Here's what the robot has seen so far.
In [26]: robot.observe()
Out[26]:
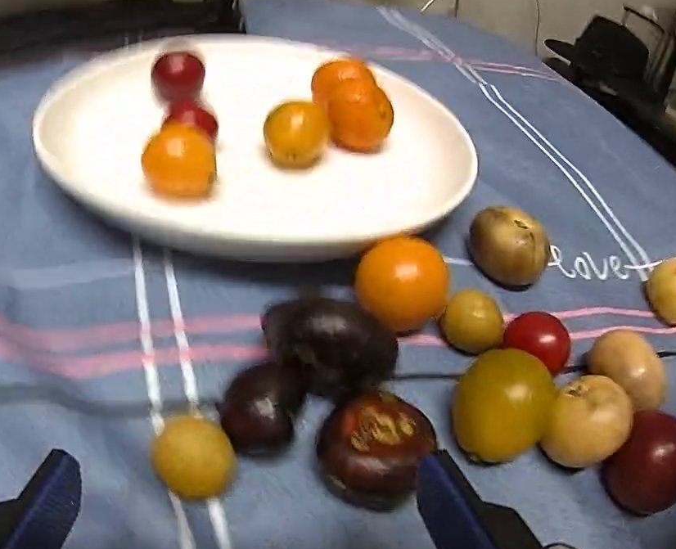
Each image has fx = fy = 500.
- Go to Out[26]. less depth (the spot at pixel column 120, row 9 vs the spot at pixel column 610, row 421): the spot at pixel column 610, row 421
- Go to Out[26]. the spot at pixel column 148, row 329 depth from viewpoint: 19 cm
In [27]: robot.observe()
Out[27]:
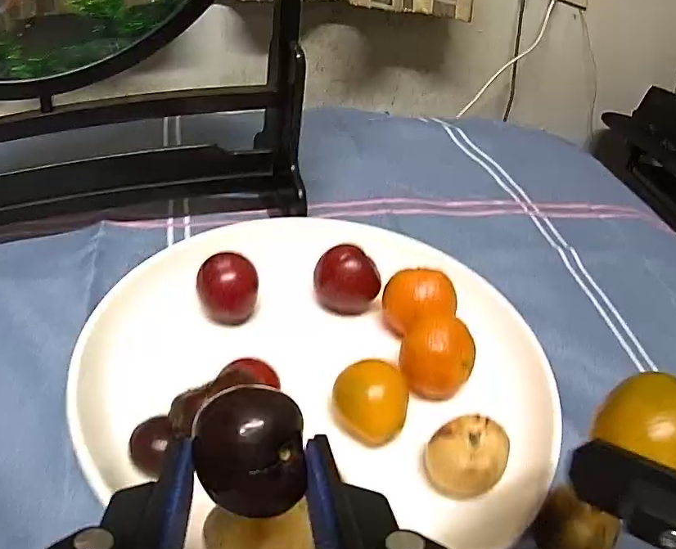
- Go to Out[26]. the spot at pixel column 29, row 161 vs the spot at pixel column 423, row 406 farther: the spot at pixel column 29, row 161
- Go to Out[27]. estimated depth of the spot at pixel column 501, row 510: 21 cm
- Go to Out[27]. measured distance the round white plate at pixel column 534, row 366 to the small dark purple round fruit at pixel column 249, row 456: 21 cm
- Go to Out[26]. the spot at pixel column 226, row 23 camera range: 39 cm
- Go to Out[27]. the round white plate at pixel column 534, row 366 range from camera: 27 cm
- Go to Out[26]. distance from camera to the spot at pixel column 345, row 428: 15 cm
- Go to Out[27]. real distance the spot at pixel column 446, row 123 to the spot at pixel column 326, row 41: 50 cm
